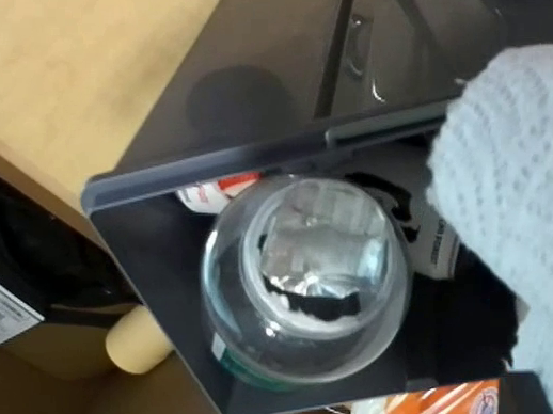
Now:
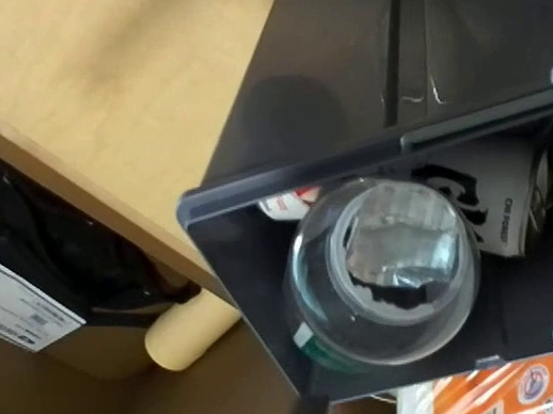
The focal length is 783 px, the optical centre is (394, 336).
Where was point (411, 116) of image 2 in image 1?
[342, 111]
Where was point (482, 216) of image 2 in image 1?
[413, 233]
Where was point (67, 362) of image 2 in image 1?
[26, 359]
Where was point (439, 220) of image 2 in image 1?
[366, 223]
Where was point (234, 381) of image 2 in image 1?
[194, 387]
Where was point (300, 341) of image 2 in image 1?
[217, 353]
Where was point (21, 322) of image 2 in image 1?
out of view
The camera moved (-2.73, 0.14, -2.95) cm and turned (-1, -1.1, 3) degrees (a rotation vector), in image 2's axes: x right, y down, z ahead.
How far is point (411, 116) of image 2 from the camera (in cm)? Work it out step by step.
Same point in image 1: (342, 111)
Lens distortion: small
Corrected for the turn = (342, 111) rotated by (1, 1.1, -3) degrees = (345, 99)
Shift in x = 345 - 411 = -66 px
Pixels from centre = 345 - 394 = -49 px
Depth = (focal length · move right - pixels from centre · move ahead) / shift = (783 · (-2.73) - (-49) · (-2.95)) / (-66) = (-2137.59 - 144.55) / (-66) = -2282.14 / (-66) = 34.6 cm
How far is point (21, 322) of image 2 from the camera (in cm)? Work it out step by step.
Same point in image 1: out of view, so can't triangulate
Estimated depth ≈ 132.1 cm
